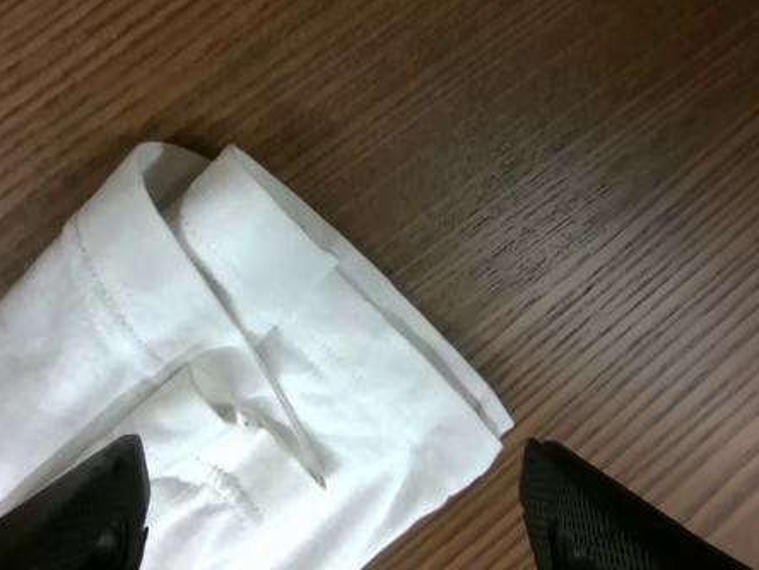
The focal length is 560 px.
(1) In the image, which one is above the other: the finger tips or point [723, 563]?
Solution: In the image, the finger tips are above point [723, 563].
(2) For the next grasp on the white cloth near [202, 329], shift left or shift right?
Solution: The answer is left.
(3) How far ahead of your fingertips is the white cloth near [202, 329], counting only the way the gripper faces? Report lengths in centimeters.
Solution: The white cloth near [202, 329] is 6 cm ahead.
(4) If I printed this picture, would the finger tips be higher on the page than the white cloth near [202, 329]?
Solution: No.
